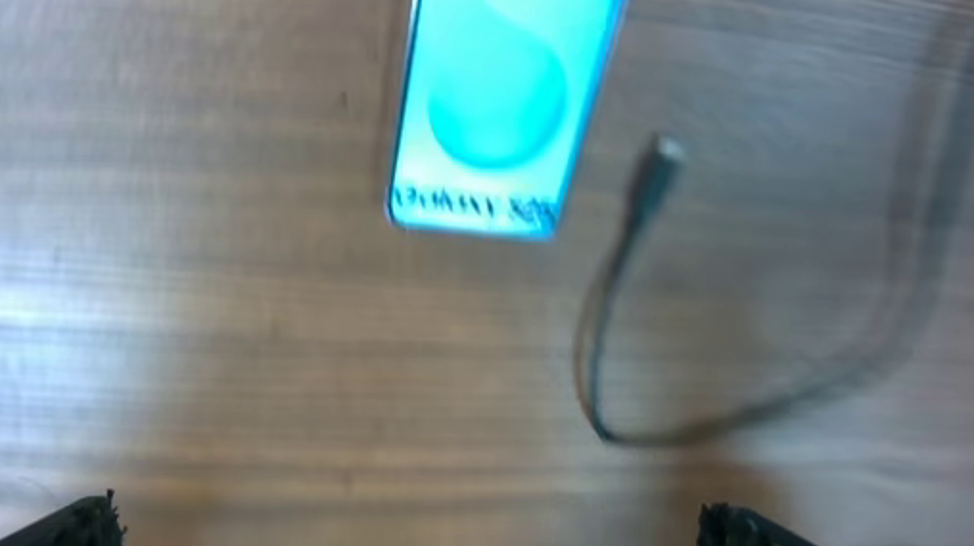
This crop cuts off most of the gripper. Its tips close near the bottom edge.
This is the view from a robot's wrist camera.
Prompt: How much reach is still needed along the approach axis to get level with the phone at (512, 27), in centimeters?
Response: 16.1 centimeters.

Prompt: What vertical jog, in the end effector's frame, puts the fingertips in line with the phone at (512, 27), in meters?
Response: Up by 0.068 meters.

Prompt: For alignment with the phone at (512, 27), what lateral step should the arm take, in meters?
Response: Right by 0.031 meters.

